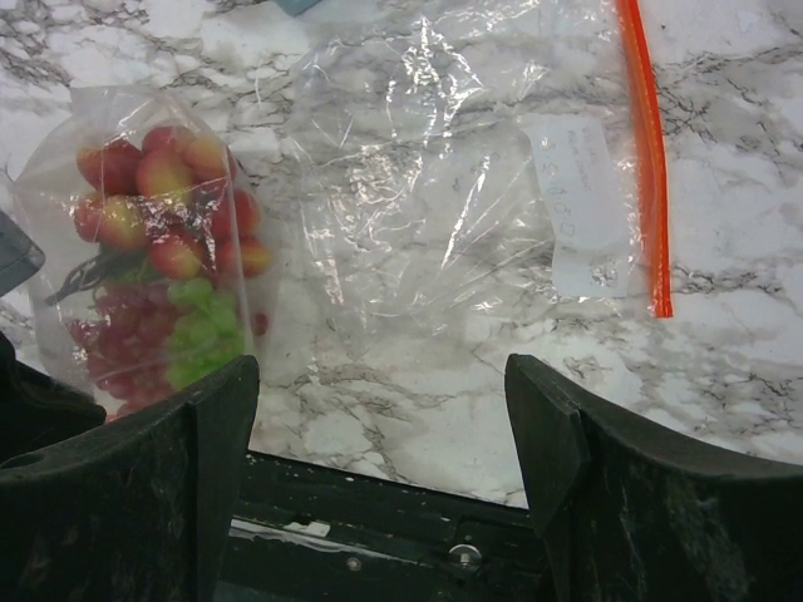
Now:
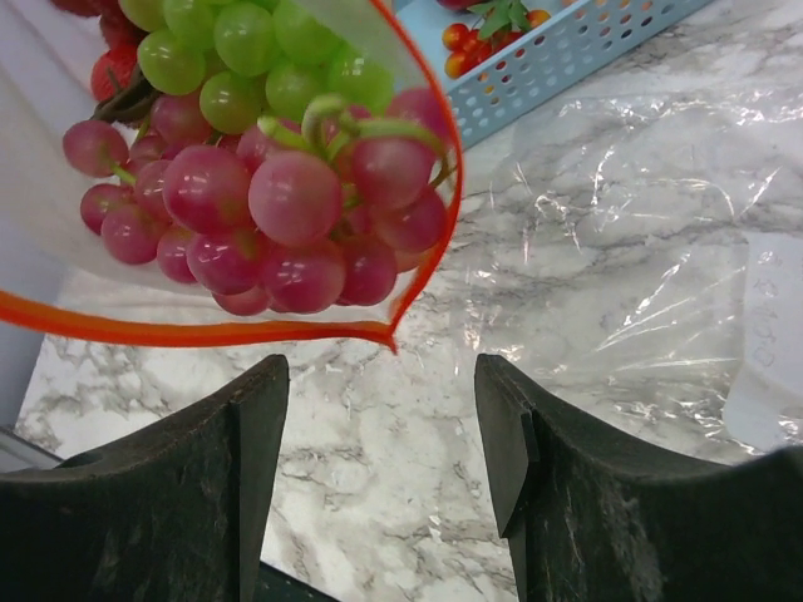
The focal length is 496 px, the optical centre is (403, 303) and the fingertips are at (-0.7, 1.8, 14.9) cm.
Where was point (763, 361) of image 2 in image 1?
[568, 233]
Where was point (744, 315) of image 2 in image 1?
[543, 197]
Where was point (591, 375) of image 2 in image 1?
[444, 261]
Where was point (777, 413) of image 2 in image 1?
[587, 266]
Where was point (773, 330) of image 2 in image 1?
[566, 204]
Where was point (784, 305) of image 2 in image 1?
[568, 181]
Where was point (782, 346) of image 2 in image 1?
[576, 216]
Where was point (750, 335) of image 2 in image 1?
[553, 214]
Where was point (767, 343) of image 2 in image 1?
[566, 217]
